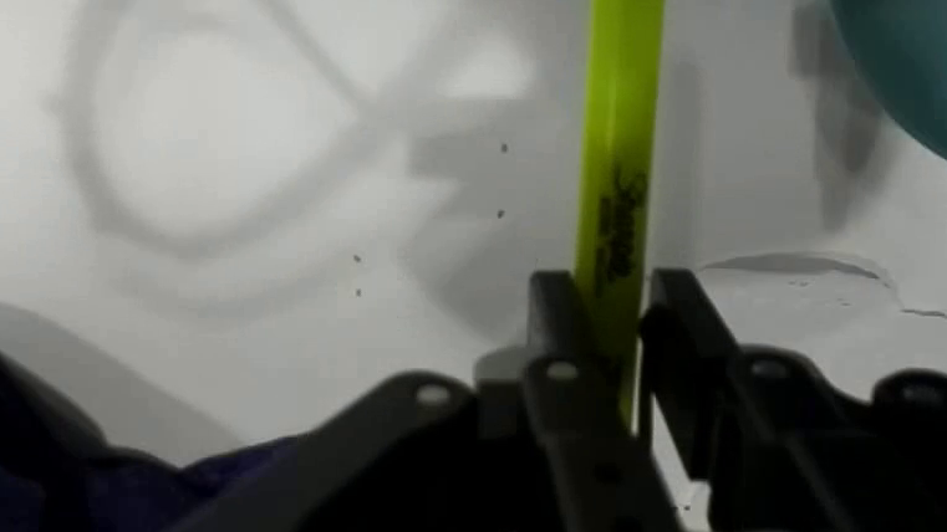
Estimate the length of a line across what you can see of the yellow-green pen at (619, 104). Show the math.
True span ≈ 1.1 cm
Edges: (586, 103), (654, 107)
Apparent span = √((654 - 586)² + (107 - 103)²) = 68 px
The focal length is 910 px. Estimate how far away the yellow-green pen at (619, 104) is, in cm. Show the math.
Distance = focal length × true span / apparent span = 910 × 1.1 / 68 = 14.7 cm
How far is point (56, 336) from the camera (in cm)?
35.1
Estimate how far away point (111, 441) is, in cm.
38.1
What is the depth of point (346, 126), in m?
0.295
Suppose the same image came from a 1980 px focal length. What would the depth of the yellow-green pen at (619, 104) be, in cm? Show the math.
Distance = focal length × true span / apparent span = 1980 × 1.1 / 68 = 32.0 cm
